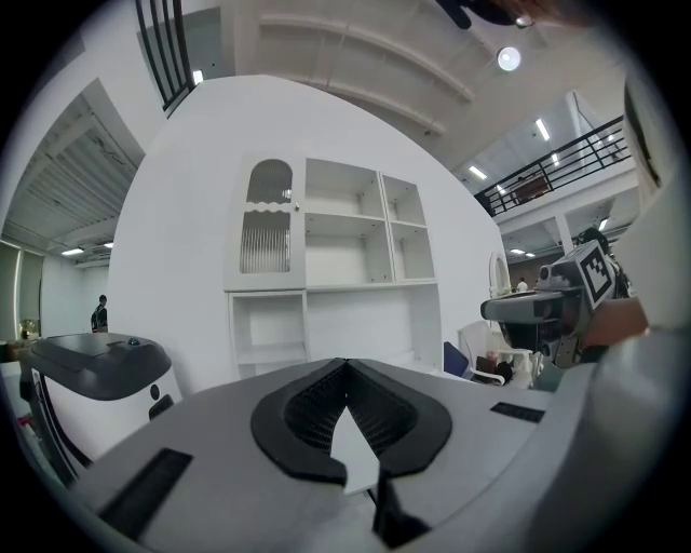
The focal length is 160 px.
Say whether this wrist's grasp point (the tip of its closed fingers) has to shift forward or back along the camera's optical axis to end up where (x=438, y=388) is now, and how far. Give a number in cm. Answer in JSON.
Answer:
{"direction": "back", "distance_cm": 5.4}

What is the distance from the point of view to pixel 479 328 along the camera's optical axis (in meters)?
1.248

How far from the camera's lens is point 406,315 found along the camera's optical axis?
3.414ft

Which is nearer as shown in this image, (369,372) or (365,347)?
(369,372)

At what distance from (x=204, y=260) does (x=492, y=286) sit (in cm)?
255.8

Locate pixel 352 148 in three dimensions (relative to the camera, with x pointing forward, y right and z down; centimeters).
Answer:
(110.6, 4.8, -102.5)

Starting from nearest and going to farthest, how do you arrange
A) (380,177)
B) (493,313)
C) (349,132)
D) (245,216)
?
(493,313), (245,216), (380,177), (349,132)

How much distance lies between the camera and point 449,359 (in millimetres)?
1027

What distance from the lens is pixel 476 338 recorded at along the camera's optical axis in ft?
3.840

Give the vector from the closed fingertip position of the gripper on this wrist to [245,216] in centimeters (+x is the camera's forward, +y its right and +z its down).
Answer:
(45.5, -40.9, -29.1)

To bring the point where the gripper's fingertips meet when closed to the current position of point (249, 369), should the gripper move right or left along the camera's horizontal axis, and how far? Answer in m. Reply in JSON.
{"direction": "left", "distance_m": 0.451}

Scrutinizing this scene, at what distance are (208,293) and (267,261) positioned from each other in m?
0.439

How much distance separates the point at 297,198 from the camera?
643 millimetres

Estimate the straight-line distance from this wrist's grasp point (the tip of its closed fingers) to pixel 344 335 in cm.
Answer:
82.6

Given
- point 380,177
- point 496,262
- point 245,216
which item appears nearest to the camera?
point 245,216

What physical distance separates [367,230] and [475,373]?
4.422 feet

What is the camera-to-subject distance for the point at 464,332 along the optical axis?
1177 millimetres

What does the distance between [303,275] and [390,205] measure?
89.3 centimetres

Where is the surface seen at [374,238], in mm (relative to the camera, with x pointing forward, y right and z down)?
(899, 157, -215)

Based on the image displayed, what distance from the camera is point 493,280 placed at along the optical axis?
1510 mm

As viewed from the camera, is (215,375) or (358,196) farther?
(358,196)

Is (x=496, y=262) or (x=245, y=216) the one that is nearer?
(x=245, y=216)

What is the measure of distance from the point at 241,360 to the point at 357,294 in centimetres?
67.3

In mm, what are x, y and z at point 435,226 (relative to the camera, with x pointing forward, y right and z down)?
(1276, 774, -434)

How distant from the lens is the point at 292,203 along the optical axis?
0.631 metres

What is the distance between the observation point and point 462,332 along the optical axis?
3.849ft

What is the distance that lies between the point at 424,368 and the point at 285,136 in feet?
5.975
